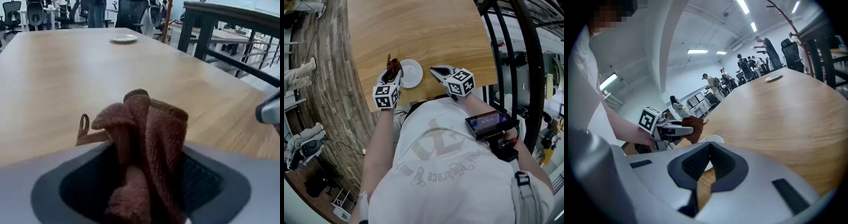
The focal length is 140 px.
How far does the surface at (190, 113) sit from the surface at (38, 76)? Give it in cm. Just the number. 40.7
Estimate the distance between the camera and the surface at (197, 141). Give it in cm. Just the number. 25.3
depth from camera for the surface at (38, 76)
Give it in cm. Just the number. 34.1
Where along the depth axis is the surface at (133, 110), counting from the camera? Give it in cm. Just the number. 10.5
Going by depth from the camera, is the surface at (115, 59) the nearer one relative to the surface at (230, 161)? no
The surface at (230, 161) to the surface at (39, 40), how far? Give it in cm. Just the number. 87.3
